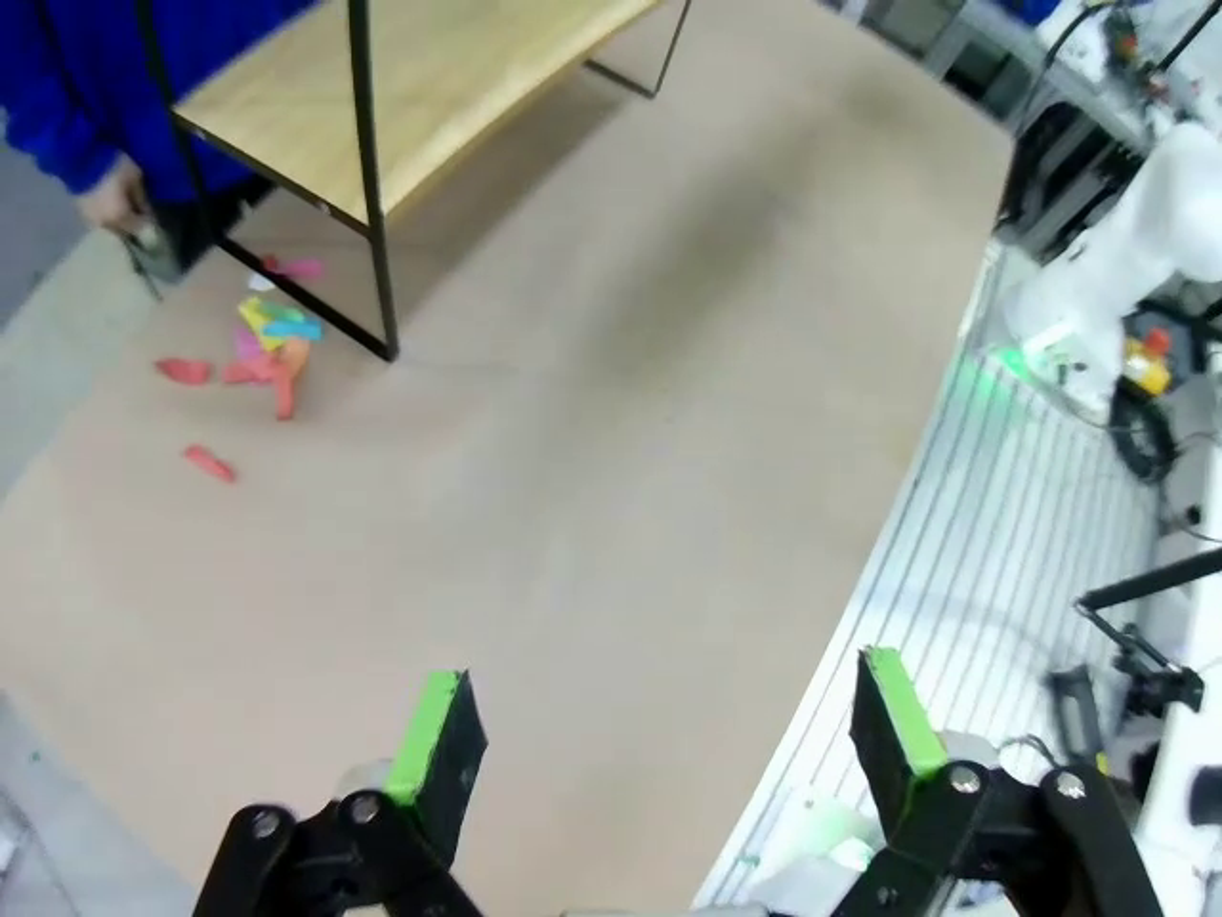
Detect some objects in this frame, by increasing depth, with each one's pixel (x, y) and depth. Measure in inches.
- wooden shelf: [445, 73], 15.8 in
- orange balloon: [293, 354], 19.1 in

